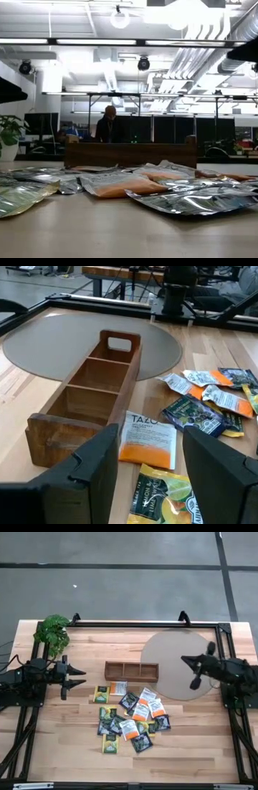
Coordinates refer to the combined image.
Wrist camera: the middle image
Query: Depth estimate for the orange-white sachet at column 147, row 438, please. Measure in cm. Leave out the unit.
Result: 30.2
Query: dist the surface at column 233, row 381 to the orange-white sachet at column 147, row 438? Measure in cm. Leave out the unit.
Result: 21.9
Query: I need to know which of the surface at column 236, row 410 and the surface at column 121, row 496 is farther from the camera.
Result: surface at column 236, row 410
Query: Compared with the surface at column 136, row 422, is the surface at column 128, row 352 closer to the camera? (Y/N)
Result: N.
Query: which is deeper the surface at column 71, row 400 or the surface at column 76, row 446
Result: surface at column 71, row 400
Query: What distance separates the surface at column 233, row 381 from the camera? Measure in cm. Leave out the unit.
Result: 42.4
